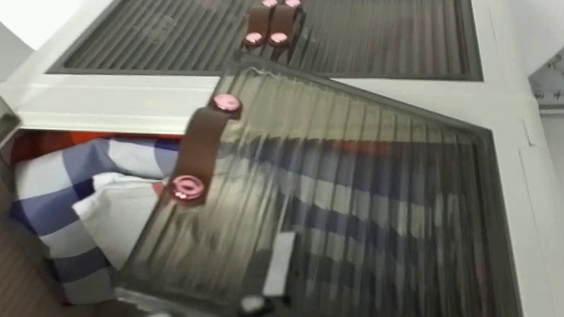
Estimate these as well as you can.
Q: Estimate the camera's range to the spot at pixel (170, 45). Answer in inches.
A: Roughly 20.8 inches from the viewpoint.
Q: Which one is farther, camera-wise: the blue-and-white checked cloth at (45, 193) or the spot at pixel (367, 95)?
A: It would be the blue-and-white checked cloth at (45, 193).
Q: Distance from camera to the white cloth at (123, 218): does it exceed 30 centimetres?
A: Yes
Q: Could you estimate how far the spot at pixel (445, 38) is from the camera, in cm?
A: Roughly 48.3 centimetres from the viewpoint.
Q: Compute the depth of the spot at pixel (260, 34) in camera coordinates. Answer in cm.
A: I'd say 51.2 centimetres.
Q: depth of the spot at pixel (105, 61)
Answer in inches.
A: Looks like 20.3 inches.
